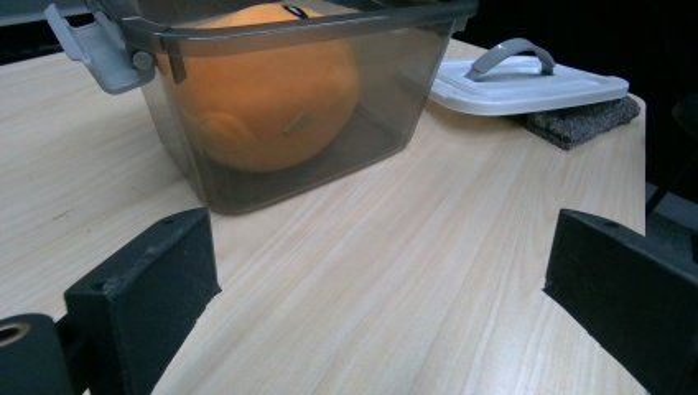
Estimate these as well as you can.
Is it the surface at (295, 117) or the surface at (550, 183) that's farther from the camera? The surface at (550, 183)
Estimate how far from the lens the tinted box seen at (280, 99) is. Approx. 205mm
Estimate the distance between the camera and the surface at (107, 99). Approx. 347mm
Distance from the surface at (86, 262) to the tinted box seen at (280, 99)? Approx. 151mm
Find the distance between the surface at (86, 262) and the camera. Approx. 211mm
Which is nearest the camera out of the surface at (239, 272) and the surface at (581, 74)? The surface at (239, 272)
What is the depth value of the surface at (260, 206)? Approx. 255mm
